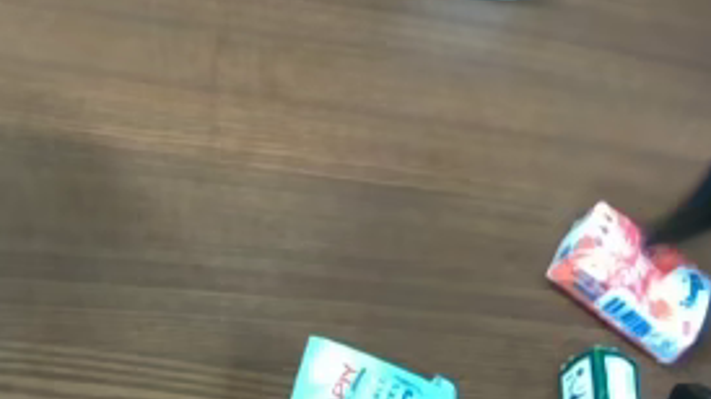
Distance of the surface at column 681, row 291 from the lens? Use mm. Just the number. 465
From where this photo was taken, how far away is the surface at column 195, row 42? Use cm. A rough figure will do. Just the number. 50
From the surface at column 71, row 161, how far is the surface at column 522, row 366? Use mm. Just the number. 248
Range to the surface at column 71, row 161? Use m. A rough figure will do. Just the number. 0.42
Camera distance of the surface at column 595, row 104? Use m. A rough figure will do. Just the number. 0.59
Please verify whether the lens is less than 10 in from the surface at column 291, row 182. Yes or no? no
